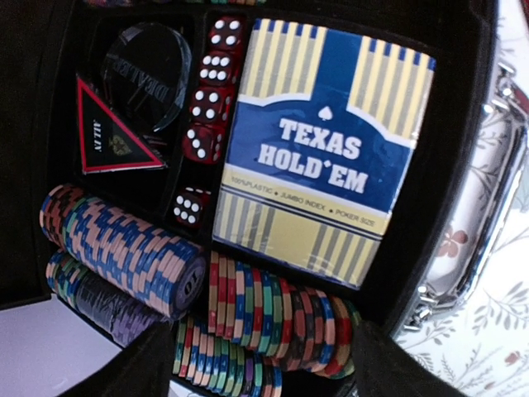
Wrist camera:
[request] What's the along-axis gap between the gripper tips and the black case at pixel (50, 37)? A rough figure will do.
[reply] Counting only the direction the gripper points, the black case at pixel (50, 37) is ahead of the jaw tips by 7 cm.
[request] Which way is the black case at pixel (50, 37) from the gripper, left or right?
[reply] To center on the black case at pixel (50, 37), the arm must translate left.
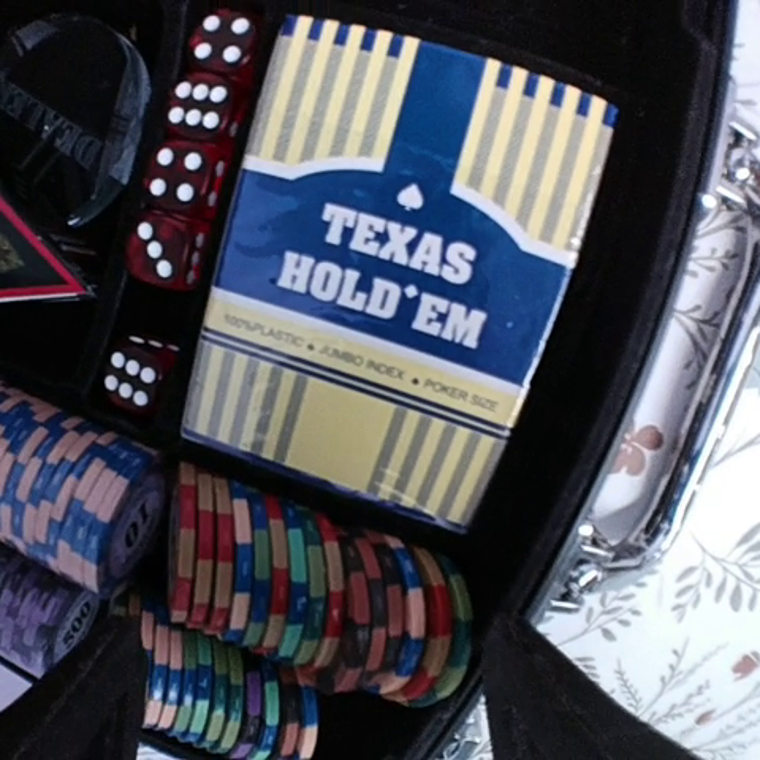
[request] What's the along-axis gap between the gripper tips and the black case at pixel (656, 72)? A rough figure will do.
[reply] Counting only the direction the gripper points, the black case is ahead of the jaw tips by 3 cm.
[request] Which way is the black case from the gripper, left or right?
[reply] To center on the black case, the arm must translate right.
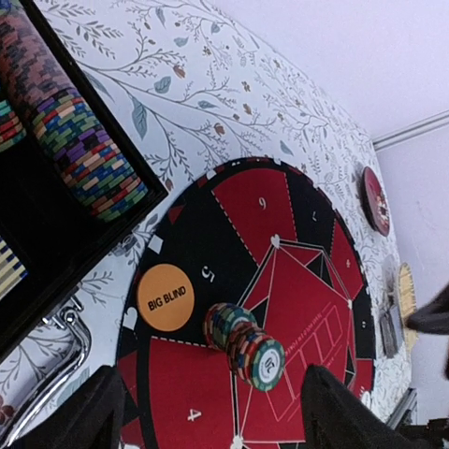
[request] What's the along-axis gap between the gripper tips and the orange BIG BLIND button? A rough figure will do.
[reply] Counting only the direction the gripper points, the orange BIG BLIND button is ahead of the jaw tips by 12 cm.
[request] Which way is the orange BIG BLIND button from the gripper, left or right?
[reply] To center on the orange BIG BLIND button, the arm must translate left.
